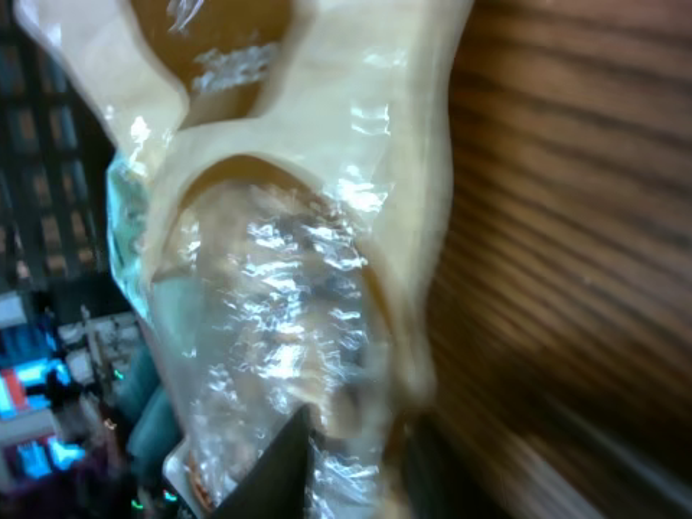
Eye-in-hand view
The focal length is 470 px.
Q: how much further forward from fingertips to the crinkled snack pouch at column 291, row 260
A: 18 mm
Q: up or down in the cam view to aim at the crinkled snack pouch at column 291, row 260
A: up
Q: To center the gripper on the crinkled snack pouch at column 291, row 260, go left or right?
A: left
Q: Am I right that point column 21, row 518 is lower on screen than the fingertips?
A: yes
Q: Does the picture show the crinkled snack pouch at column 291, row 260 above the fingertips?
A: yes
